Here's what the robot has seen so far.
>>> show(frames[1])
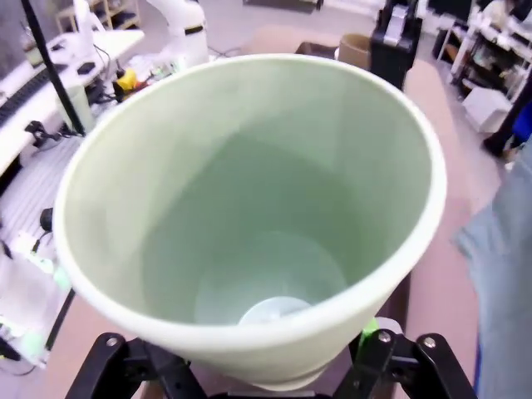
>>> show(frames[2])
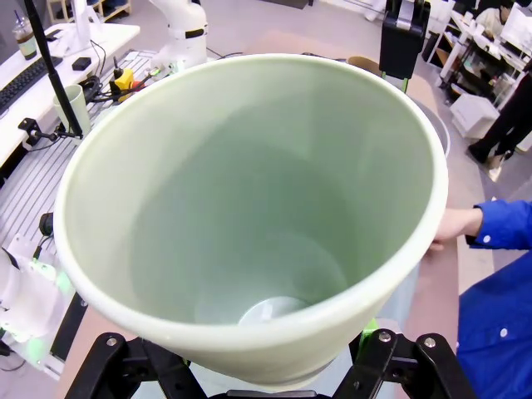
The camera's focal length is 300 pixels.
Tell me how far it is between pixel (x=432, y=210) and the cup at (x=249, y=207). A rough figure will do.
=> 97 millimeters.
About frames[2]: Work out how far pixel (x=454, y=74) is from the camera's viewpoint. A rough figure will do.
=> 2417 millimeters.
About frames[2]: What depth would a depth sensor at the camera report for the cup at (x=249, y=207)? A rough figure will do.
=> 142 millimeters.
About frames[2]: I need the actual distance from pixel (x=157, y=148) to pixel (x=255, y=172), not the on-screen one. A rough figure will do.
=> 44 millimeters.
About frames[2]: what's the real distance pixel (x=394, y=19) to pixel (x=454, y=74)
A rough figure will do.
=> 3117 millimeters.
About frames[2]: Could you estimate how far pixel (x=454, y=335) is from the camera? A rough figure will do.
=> 424 millimeters.
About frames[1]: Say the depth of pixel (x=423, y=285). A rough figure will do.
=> 405 millimeters.
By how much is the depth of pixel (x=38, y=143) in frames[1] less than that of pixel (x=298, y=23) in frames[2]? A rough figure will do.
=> 2185 millimeters.
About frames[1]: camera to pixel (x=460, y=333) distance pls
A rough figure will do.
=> 362 millimeters.
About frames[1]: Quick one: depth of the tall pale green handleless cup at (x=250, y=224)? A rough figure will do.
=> 149 millimeters.
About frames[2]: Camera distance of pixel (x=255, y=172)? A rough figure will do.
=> 132 millimeters.
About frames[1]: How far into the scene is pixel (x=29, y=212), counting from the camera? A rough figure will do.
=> 595 millimeters.
